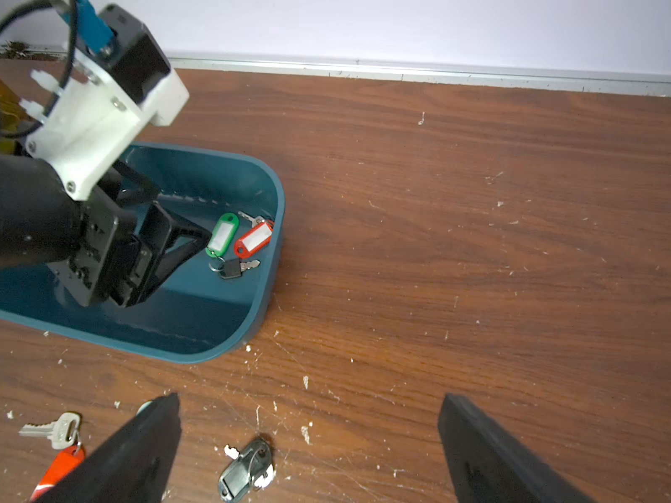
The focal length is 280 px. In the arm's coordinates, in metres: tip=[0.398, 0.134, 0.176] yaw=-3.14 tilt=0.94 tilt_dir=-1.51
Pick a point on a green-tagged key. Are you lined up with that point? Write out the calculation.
Green-tagged key: at (225, 227)
Spot straight below the gripper: (312, 409)
Gap right in the image ~ -0.089 m
Gap up in the image ~ 0.158 m
Image right, in the arm's axes = (cos(yaw), sin(yaw)) = (cos(-3.14), sin(-3.14)) = (-1.000, -0.002)
Image up, in the arm's axes = (-sin(yaw), cos(yaw)) = (0.002, -1.000)
Move = gap right * image right + gap up * image up = -0.089 * (-1.000, -0.002) + 0.158 * (0.002, -1.000) = (0.089, -0.158) m
Target = tip + move = (0.398, 0.134) + (0.089, -0.158) = (0.487, -0.024) m
Length of the move = sqrt(0.089**2 + (-0.158)**2) = 0.181 m
Lined up (within 0.02 m)? 0.181 >= 0.02, so no
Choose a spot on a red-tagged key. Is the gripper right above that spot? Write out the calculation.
Red-tagged key: at (256, 238)
Spot straight below the gripper: (312, 409)
Gap right in the image ~ -0.054 m
Gap up in the image ~ 0.143 m
Image right, in the arm's axes = (cos(yaw), sin(yaw)) = (cos(-3.14), sin(-3.14)) = (-1.000, -0.002)
Image up, in the arm's axes = (-sin(yaw), cos(yaw)) = (0.002, -1.000)
Move = gap right * image right + gap up * image up = -0.054 * (-1.000, -0.002) + 0.143 * (0.002, -1.000) = (0.054, -0.143) m
Target = tip + move = (0.398, 0.134) + (0.054, -0.143) = (0.452, -0.009) m
Length of the move = sqrt(0.054**2 + (-0.143)**2) = 0.153 m
Lined up (within 0.02 m)? 0.153 >= 0.02, so no
